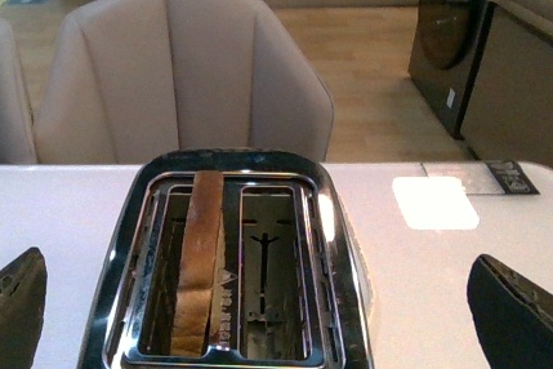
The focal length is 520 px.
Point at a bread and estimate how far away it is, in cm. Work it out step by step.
Location: (199, 257)
Opposite edges: (179, 261), (216, 266)
Apparent span = √((216 − 179)² + (266 − 261)²) = 37 px
Actual span ≈ 2.0 cm
Distance = focal length × actual span / apparent span = 520 × 2.0 / 37 = 28.1 cm
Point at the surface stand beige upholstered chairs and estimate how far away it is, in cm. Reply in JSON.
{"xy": [177, 71], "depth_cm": 90.4}
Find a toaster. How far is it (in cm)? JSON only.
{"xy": [227, 318], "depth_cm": 27.3}
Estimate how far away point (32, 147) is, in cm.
77.1
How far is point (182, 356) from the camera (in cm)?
25.6
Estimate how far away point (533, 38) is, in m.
1.560
